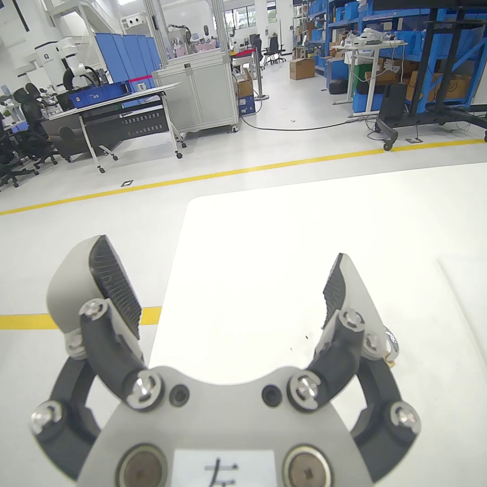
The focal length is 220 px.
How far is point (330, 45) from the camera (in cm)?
394.7
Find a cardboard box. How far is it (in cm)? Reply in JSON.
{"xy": [300, 68], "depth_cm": 458.6}
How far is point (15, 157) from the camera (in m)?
3.253
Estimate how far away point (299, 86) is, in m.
4.049
